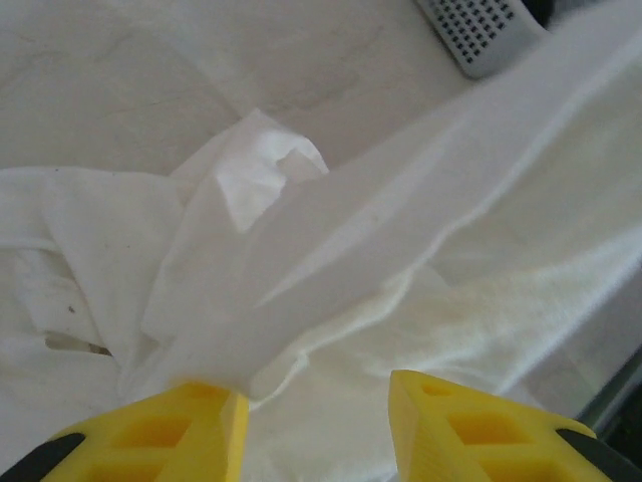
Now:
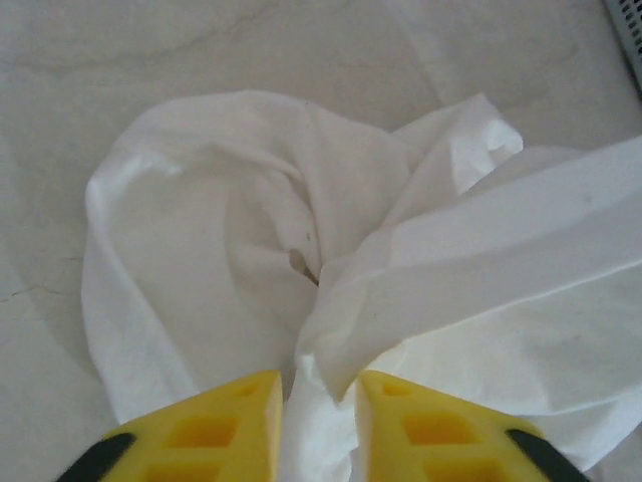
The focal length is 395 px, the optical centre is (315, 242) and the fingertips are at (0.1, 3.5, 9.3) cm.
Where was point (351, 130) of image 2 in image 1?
[117, 182]
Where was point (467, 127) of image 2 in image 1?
[236, 149]
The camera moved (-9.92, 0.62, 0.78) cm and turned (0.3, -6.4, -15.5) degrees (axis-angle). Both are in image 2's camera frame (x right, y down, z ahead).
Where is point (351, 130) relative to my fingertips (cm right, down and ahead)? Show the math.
Same point in image 1: (117, 182)
Lens distortion: small
With the camera's turn undone = (117, 182) rotated by (-0.3, 6.4, 15.5) degrees = (191, 144)
Disparity in x = 191 - 351 = -160 px
Pixels from centre = 191 - 315 = -124 px
Depth = (focal length × move right - pixels from centre × move ahead) / disparity = (395 × (-9.92) - (-124) × 0.78) / (-160) = (-3918.4 - (-96.72)) / (-160) = -3821.68 / (-160) = 23.9 cm
Right of the camera = (x - centre x) × depth / focal length = (351 - 315) × 23.9 / 395 = 2.2 cm
Down from the camera = (y - centre y) × depth / focal length = (130 - 242) × 23.9 / 395 = -6.8 cm
Offset = (right, down, depth) - fingertips = (2.2, -6.8, 23.9) - (0.1, 3.5, 9.3) = (2.1, -10.3, 14.6) cm
If I closed now, would that point be between the fingertips? no
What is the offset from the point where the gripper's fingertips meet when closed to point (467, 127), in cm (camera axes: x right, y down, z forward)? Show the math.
Same point in image 1: (236, 149)
Lens distortion: small
With the camera's turn undone = (236, 149) rotated by (-0.3, 6.4, 15.5) degrees = (308, 141)
Disparity in x = 308 - 467 = -159 px
Pixels from centre = 308 - 315 = -7 px
Depth = (focal length × move right - pixels from centre × move ahead) / disparity = (395 × (-9.92) - (-7) × 0.78) / (-159) = (-3918.4 - (-5.46)) / (-159) = -3912.94 / (-159) = 24.6 cm
Right of the camera = (x - centre x) × depth / focal length = (467 - 315) × 24.6 / 395 = 9.5 cm
Down from the camera = (y - centre y) × depth / focal length = (127 - 242) × 24.6 / 395 = -7.2 cm
Offset = (right, down, depth) - fingertips = (9.5, -7.2, 24.6) - (0.1, 3.5, 9.3) = (9.4, -10.7, 15.3) cm
If I closed now, would that point be between the fingertips? no
